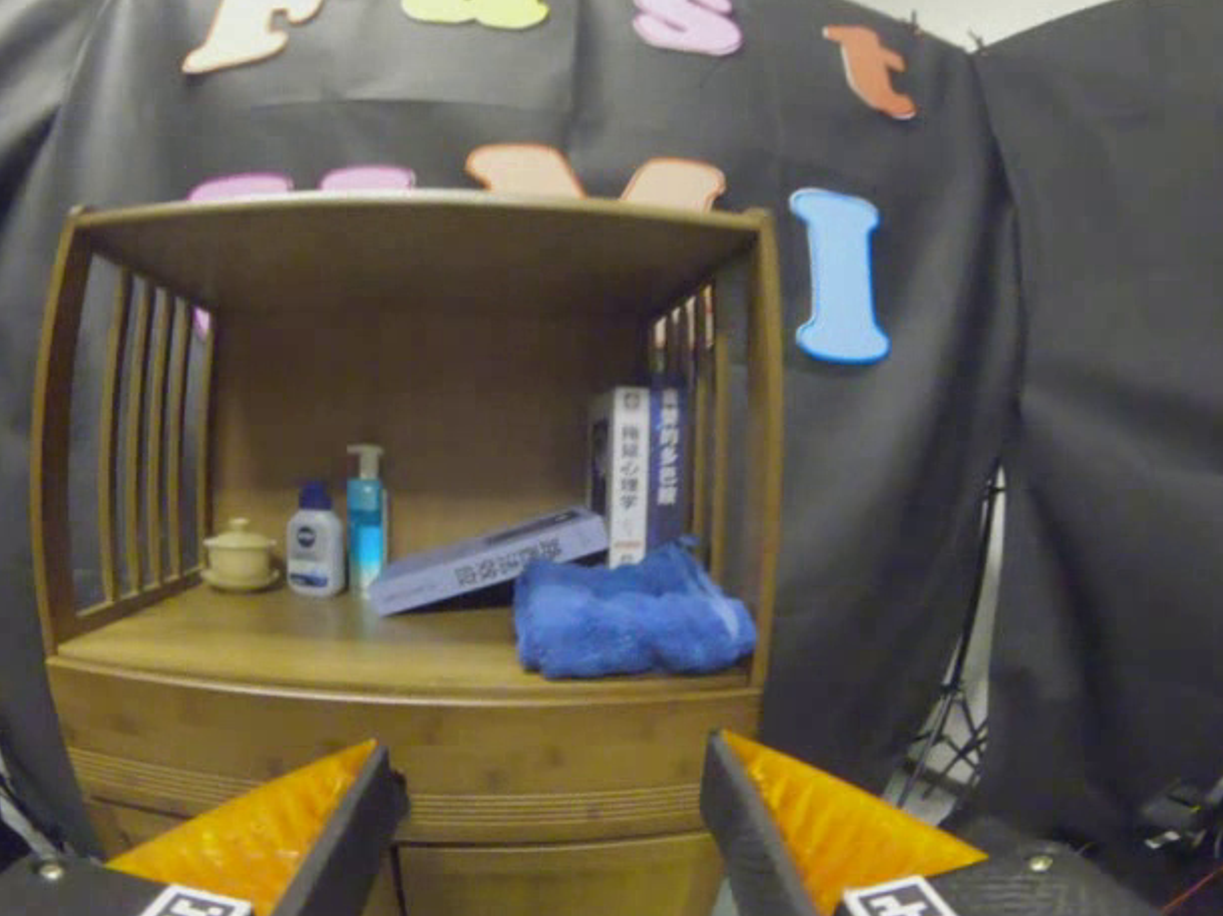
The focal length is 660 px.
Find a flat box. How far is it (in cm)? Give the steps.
Position in the image: (484, 562)
Edges: (377, 595), (605, 527)
Size in pixels = √((605 - 377)² + (595 - 527)²) = 238 px
Real size ≈ 23.8 cm
Distance from the camera = focal length × real size / size in pixels = 660 × 23.8 / 238 = 66.0 cm
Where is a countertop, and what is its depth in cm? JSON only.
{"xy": [319, 644], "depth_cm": 50.9}
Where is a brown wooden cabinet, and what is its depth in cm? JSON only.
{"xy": [410, 714], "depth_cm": 41.9}
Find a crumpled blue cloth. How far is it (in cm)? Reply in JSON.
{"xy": [632, 614], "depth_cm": 45.6}
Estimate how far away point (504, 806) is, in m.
0.434
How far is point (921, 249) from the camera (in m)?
0.916
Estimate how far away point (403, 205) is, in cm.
44.3
